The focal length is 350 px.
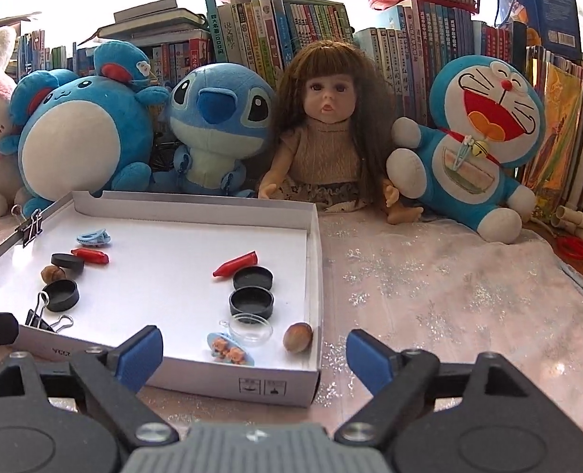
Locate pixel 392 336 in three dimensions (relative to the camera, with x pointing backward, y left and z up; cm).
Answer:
(-24.0, -7.4, -7.1)

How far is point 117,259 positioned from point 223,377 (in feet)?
0.633

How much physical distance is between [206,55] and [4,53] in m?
0.325

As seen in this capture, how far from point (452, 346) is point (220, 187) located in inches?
12.41

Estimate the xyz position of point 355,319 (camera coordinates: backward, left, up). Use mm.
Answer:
(-260, -49, -62)

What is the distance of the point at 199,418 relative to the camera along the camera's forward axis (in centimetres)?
17.6

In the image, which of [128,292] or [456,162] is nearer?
[128,292]

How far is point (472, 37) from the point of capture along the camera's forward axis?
0.463 m

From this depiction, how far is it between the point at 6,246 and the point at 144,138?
0.219 metres

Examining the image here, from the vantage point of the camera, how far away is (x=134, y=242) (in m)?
0.338

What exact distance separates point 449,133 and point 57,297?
18.65 inches

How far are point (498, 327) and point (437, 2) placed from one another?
19.48 inches

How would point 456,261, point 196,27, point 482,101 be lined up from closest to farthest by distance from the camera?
point 456,261
point 482,101
point 196,27

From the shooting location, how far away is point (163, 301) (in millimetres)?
263

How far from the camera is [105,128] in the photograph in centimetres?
36.6

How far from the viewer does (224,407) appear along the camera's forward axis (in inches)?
7.26

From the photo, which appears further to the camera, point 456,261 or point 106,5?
point 106,5

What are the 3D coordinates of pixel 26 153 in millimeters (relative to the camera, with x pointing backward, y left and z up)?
(-351, 337, 112)

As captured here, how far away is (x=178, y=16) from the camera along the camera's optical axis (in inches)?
16.78

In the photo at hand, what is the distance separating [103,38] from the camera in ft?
1.441

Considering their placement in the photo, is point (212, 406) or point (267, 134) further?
point (267, 134)

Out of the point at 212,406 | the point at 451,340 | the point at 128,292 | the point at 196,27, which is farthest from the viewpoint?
the point at 196,27

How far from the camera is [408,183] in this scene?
40.6 cm
